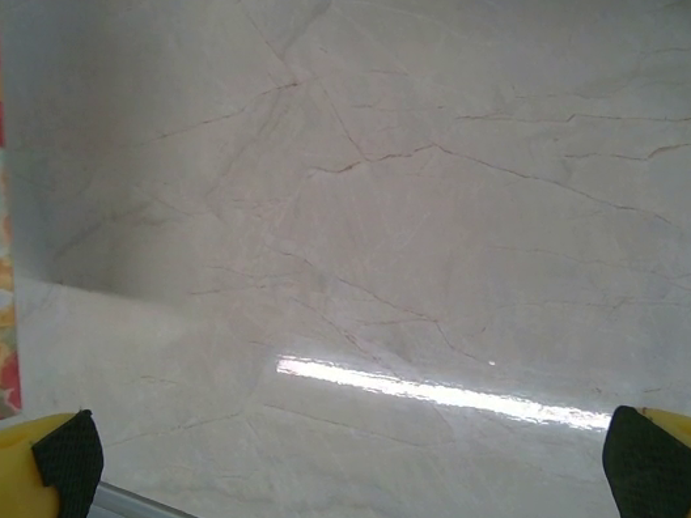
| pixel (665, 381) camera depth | 0.219 metres |
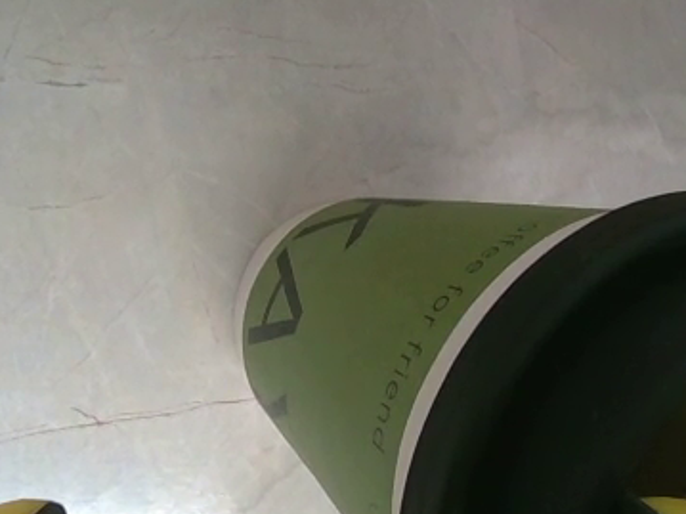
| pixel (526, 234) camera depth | 0.112 metres |
